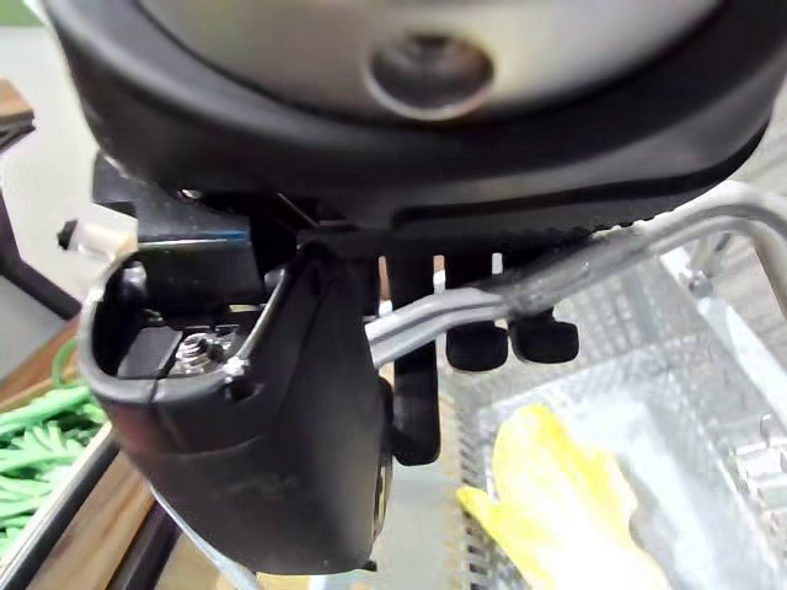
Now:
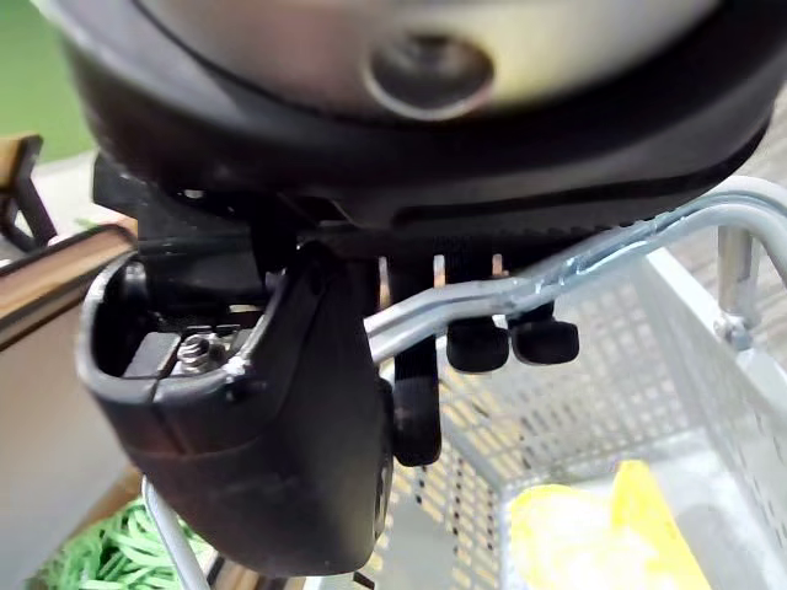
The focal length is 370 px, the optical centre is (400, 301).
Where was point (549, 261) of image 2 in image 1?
moved
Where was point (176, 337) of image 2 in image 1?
on the gripper
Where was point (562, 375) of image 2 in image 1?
hidden
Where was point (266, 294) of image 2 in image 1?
on the gripper
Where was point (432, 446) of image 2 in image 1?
on the gripper
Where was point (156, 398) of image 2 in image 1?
on the gripper
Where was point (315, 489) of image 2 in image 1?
on the gripper
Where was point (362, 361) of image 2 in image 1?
on the gripper
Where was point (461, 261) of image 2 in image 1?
on the gripper
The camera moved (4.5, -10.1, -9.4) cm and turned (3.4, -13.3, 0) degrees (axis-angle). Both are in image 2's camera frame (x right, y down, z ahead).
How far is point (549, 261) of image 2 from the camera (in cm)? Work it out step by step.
Same point in image 1: it moved, so can't triangulate
Depth ≈ 10.3 cm
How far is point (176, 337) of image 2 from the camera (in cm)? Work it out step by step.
Same point in image 1: it moves with the camera, so can't triangulate
Depth ≈ 5.6 cm
